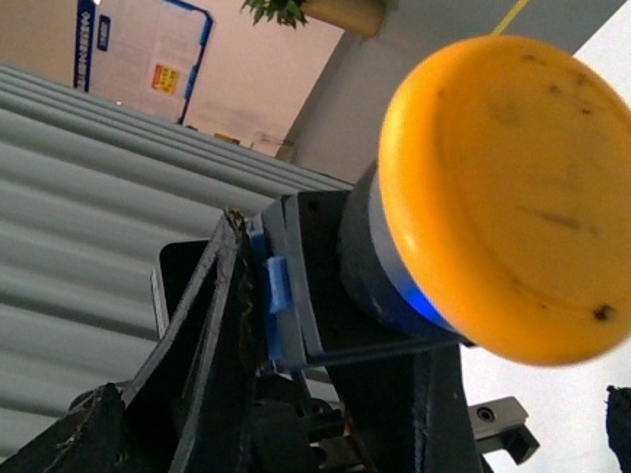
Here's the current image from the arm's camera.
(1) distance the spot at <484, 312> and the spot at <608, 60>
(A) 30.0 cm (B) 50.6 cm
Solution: B
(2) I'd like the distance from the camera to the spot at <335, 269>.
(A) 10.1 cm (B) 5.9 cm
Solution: A
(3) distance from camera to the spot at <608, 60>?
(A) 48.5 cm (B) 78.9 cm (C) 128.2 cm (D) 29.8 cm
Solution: A
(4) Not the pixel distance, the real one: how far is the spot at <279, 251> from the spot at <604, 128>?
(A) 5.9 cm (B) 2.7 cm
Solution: A
